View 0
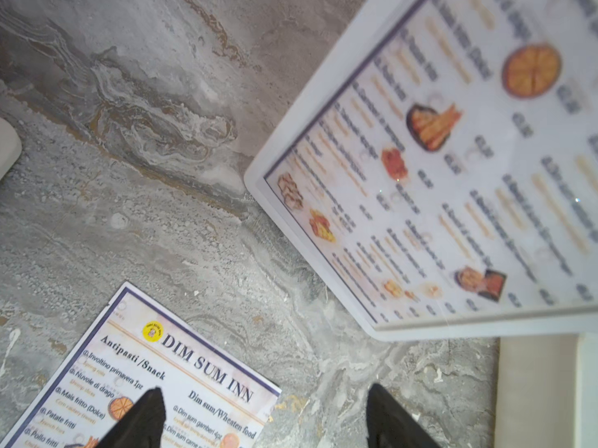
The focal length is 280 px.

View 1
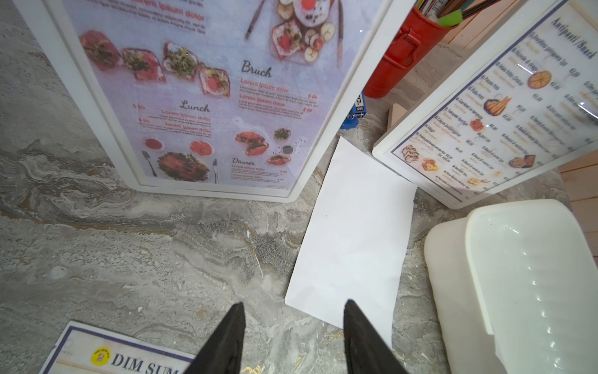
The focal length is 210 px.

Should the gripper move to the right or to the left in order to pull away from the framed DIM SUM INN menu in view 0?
left

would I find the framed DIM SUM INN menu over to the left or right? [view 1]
right

